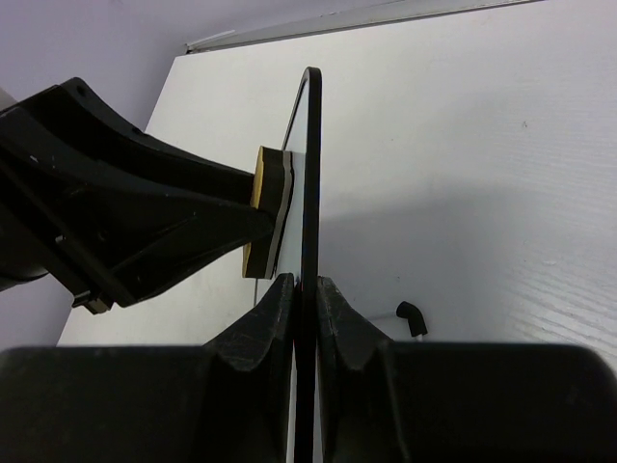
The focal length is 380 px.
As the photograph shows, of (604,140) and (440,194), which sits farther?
(440,194)

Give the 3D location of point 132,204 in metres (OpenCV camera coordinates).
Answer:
(-0.080, -0.012, 0.173)

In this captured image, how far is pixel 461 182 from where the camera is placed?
26.0cm

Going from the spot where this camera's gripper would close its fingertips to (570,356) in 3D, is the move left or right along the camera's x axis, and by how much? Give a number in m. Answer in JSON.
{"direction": "right", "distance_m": 0.027}

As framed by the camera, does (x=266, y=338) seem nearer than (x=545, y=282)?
Yes

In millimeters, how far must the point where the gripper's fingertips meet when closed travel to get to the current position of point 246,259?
73

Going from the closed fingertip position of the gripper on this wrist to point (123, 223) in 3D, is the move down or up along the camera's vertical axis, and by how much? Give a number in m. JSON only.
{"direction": "up", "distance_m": 0.022}

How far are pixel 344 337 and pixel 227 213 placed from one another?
0.119m

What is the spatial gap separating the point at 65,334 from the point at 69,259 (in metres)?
0.654

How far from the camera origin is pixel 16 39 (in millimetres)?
604

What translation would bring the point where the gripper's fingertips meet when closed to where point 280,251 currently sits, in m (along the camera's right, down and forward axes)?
(-0.011, -0.007, 0.055)

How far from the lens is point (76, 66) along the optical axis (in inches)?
26.15

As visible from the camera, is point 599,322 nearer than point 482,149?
Yes

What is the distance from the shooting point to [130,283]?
0.190 metres

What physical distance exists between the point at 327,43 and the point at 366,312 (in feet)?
0.969

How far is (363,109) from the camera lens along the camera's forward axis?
344 mm

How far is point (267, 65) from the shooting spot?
48.4 centimetres

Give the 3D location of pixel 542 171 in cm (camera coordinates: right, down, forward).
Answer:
(14.2, -3.6, 22.7)

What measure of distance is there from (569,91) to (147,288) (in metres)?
0.270

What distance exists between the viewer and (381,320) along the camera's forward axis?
0.269 metres

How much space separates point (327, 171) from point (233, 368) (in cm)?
31.9

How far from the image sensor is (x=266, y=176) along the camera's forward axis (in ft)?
0.630

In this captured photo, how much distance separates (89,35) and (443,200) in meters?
0.703

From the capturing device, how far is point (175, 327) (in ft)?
1.471

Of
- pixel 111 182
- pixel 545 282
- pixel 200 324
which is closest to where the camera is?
pixel 111 182

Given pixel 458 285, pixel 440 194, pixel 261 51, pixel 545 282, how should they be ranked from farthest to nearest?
pixel 261 51
pixel 440 194
pixel 458 285
pixel 545 282

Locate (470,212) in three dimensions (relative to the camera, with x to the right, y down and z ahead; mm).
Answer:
(108, -12, 249)
